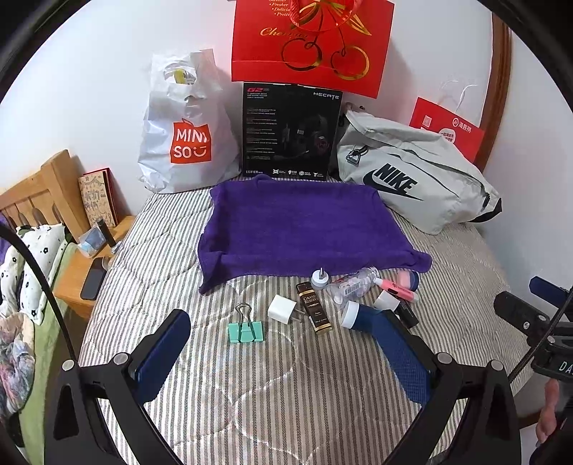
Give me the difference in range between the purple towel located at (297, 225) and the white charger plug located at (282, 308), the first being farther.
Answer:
around 13.7 centimetres
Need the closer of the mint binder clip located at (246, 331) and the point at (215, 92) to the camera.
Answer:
the mint binder clip located at (246, 331)
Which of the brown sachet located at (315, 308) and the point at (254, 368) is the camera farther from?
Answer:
the brown sachet located at (315, 308)
